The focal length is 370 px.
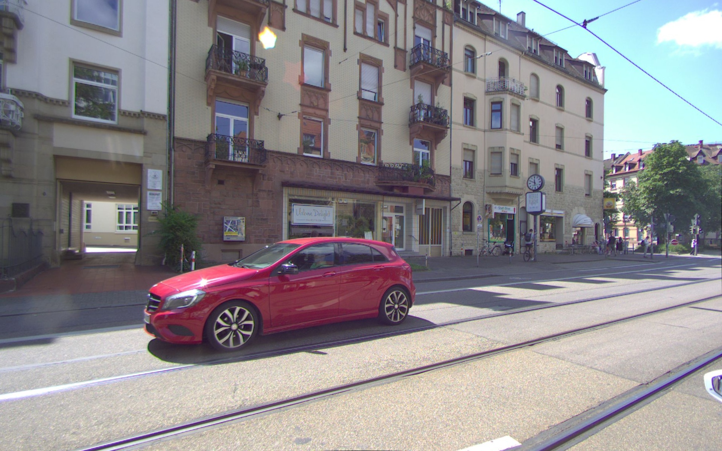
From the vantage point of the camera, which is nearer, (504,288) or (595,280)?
(504,288)

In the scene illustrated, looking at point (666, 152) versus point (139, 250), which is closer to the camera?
point (139, 250)

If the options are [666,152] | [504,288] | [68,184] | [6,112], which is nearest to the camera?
[504,288]

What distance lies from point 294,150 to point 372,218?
5.89 meters

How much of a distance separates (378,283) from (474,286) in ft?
19.1

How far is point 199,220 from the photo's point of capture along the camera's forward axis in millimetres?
15880

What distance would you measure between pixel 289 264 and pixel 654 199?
54.9 m

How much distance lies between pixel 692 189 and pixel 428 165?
142ft

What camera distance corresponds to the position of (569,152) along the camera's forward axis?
33.1 meters

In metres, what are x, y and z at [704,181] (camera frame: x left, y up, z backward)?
(-45.45, 6.04, -49.40)

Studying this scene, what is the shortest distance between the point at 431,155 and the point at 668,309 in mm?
17064

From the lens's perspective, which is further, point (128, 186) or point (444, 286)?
point (128, 186)

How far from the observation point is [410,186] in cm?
2139

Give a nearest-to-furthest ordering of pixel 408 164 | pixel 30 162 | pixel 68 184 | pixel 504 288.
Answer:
pixel 504 288 < pixel 30 162 < pixel 68 184 < pixel 408 164

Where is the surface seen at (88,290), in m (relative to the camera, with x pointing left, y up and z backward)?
(6.56, -1.43, -8.82)

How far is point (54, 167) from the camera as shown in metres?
13.7

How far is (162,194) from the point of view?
49.0ft

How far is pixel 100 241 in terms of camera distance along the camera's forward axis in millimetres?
33548

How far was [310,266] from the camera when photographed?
5.39 metres

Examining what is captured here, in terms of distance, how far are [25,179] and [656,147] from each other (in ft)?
198

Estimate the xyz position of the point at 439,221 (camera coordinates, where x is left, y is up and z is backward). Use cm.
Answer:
(-493, 42, -2419)

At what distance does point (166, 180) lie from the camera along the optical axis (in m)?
15.2

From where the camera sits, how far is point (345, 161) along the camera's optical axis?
65.2 ft
